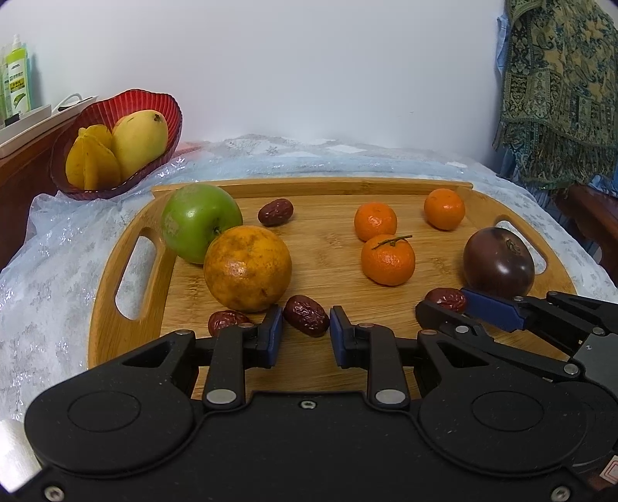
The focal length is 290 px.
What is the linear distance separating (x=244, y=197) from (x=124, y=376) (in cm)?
24.0

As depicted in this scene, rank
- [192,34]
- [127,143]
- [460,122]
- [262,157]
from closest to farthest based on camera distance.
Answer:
[127,143] → [262,157] → [192,34] → [460,122]

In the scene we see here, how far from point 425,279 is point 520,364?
4.97 inches

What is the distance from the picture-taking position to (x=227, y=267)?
0.494ft

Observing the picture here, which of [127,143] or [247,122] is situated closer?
[127,143]

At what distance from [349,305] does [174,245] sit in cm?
12.5

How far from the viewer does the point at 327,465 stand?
4.1 cm

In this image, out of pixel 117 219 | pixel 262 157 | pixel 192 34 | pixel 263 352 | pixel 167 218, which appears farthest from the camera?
pixel 192 34

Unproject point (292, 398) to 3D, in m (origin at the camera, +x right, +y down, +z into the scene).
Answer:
(-0.004, 0.036, 0.061)

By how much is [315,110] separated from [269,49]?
6.29 inches

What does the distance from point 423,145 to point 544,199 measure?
1.129 ft

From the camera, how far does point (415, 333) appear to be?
172mm

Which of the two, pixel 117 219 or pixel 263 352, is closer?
pixel 263 352

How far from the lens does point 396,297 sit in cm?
19.5

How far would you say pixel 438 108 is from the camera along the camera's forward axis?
22.04 inches

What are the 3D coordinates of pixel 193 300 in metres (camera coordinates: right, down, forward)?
(-0.077, 0.039, 0.180)

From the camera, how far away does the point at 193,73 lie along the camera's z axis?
0.465 m

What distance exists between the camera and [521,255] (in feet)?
0.563

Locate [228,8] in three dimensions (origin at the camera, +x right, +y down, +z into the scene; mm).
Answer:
(-150, -441, 393)

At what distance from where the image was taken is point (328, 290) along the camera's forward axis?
0.646 feet

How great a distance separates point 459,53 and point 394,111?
221mm

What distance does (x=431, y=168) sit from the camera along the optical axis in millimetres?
429

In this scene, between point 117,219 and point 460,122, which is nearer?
point 117,219
